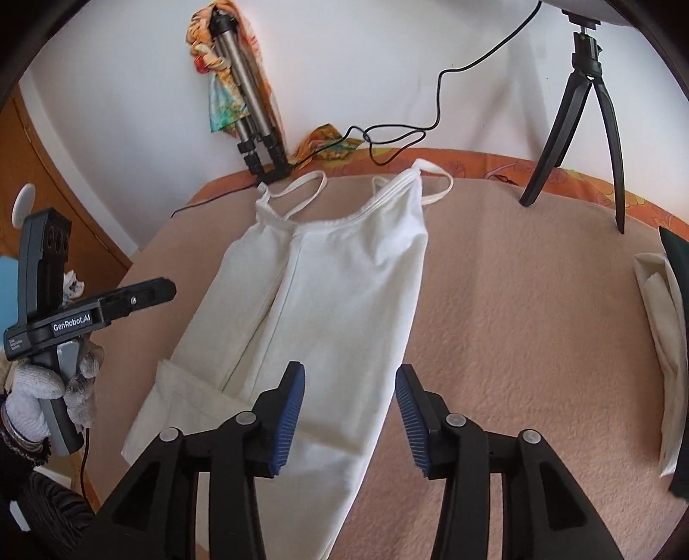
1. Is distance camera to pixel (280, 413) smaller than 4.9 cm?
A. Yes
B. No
B.
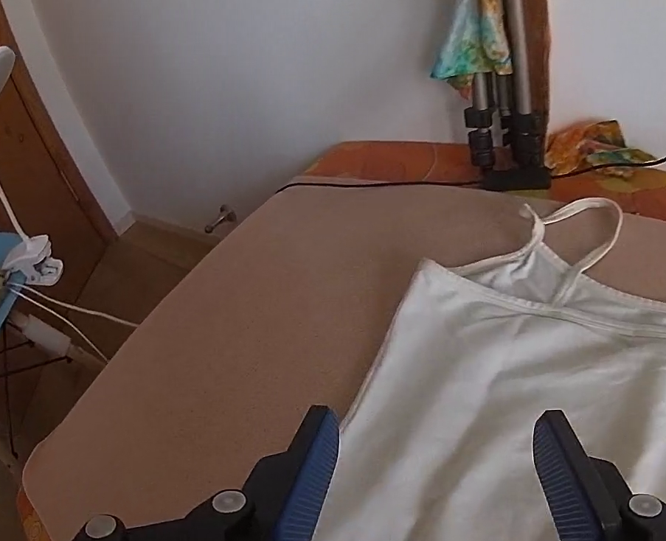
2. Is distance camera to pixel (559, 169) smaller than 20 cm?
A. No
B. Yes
A.
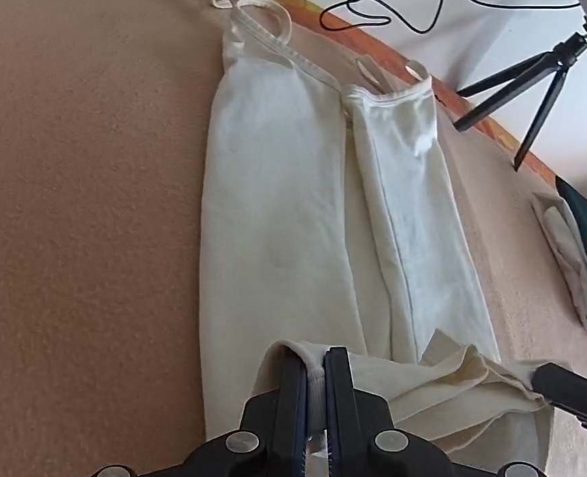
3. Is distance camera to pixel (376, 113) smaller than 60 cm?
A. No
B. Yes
B.
